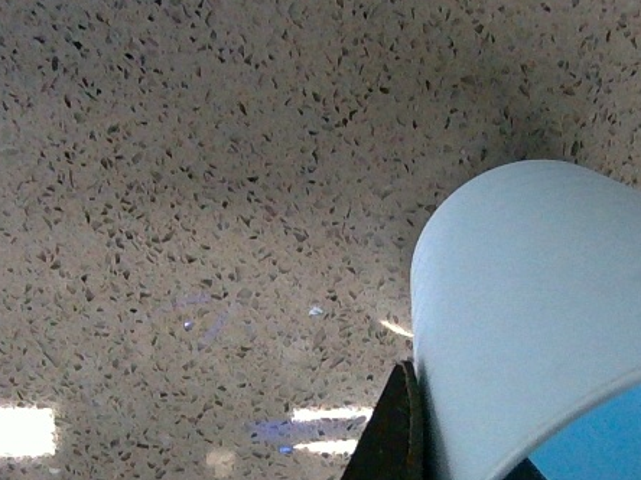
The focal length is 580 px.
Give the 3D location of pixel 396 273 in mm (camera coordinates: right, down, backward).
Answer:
(21, 9, -160)

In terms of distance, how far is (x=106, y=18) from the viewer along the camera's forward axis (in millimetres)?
150

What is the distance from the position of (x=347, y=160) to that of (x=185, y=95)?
0.147 ft

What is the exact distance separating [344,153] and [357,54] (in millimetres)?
26

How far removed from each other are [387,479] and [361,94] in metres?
0.107

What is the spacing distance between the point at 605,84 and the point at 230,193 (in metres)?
0.106

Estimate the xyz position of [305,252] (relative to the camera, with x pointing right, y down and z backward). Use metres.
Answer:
(-0.004, 0.004, -0.159)

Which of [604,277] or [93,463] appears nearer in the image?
[604,277]

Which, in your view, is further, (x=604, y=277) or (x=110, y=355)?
(x=110, y=355)

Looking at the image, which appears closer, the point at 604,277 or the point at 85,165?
the point at 604,277

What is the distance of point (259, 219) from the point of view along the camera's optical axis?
15.8 cm

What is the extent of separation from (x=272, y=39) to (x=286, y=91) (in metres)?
0.013

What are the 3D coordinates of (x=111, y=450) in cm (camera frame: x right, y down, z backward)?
(-6.0, 6.1, -16.8)

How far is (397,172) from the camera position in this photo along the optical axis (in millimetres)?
156

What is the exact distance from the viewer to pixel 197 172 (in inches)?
6.13

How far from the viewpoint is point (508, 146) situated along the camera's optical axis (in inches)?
6.08

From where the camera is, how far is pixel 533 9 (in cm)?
14.9

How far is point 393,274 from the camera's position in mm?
160

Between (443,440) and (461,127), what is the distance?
0.100m

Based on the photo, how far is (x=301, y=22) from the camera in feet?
0.497

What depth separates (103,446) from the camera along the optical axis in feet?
0.551
